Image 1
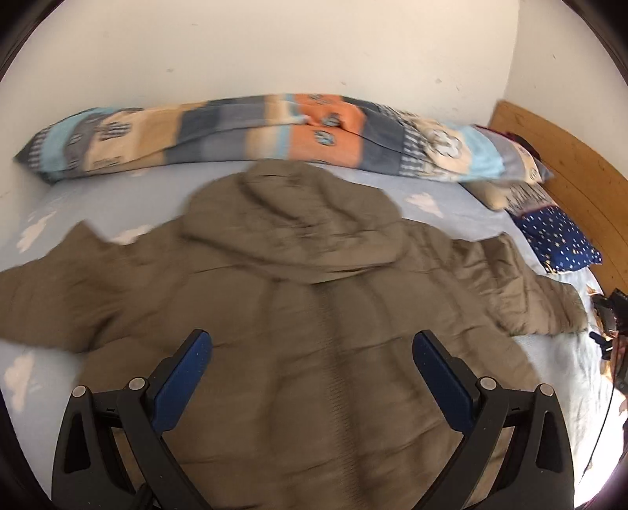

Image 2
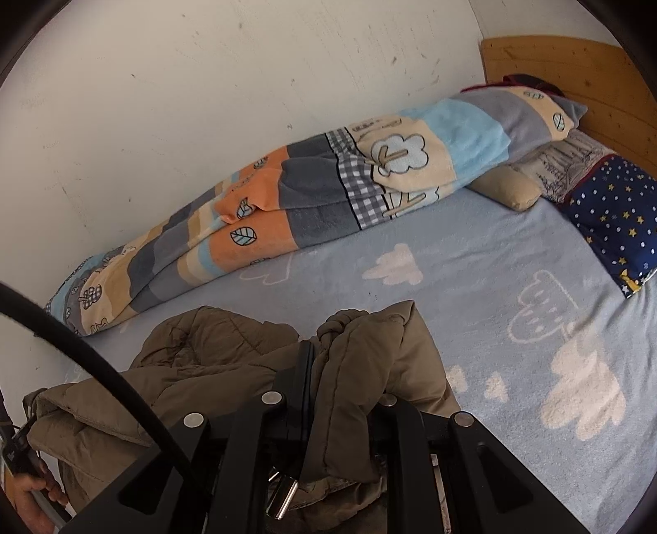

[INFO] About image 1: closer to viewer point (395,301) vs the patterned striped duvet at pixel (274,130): Point (395,301)
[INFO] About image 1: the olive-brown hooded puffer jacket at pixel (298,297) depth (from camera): 23.7 cm
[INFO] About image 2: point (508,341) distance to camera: 21.7 cm
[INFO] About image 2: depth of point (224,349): 26.7 cm
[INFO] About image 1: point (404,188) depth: 54.6 cm
